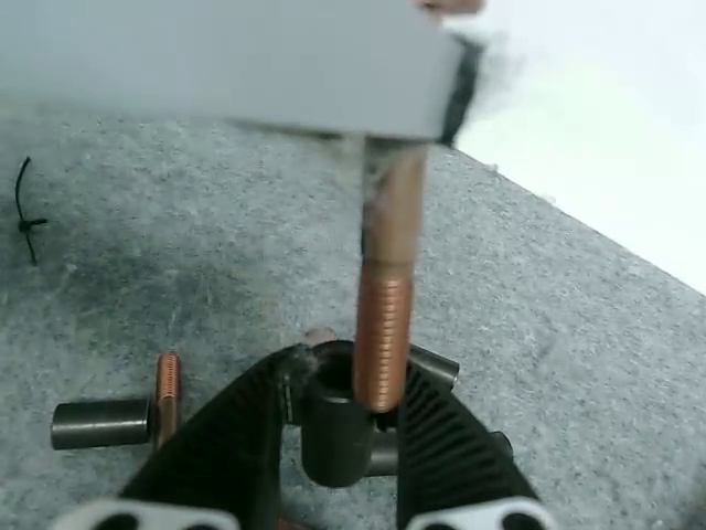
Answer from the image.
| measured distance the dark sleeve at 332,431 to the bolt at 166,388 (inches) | 5.2 |
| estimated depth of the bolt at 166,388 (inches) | 8.6 |
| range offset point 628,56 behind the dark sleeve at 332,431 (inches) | 10.9 |
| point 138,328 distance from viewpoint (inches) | 9.7 |
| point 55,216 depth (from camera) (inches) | 11.5 |
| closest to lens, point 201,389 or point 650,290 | point 201,389 |
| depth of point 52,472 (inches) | 7.4 |
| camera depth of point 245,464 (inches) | 3.4 |
